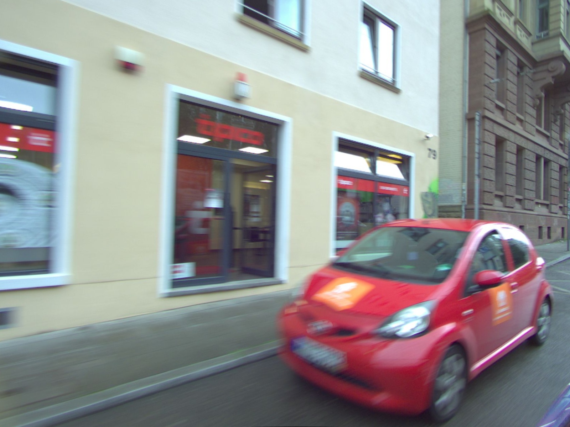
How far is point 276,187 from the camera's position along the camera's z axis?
21.6 ft

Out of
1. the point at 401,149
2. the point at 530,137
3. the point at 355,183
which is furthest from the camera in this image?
the point at 530,137

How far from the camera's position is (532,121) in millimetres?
14658

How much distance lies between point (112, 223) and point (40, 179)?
0.92 meters

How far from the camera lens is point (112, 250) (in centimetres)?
463

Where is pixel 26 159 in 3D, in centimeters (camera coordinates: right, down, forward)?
(-296, -60, 414)

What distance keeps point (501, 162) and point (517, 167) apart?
185 cm

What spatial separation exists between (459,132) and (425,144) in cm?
407

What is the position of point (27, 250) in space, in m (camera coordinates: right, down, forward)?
(-2.91, 0.40, 4.11)

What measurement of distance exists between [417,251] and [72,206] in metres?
4.21

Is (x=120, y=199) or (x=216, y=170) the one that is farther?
(x=216, y=170)

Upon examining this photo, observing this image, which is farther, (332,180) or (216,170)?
(216,170)

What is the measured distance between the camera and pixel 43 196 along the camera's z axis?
424 cm

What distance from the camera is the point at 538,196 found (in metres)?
15.3

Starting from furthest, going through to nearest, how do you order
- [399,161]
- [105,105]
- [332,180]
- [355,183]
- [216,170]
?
[216,170] > [399,161] > [355,183] > [332,180] > [105,105]

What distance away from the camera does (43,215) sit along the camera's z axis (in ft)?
13.9

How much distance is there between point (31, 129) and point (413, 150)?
7945 mm

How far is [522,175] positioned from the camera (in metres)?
14.4

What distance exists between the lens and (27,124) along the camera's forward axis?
13.4ft

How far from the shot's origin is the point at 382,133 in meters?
8.19

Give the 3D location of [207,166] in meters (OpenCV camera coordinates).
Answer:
(-2.26, -1.32, 10.43)

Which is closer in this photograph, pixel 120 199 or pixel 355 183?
pixel 120 199

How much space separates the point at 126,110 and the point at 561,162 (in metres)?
20.4
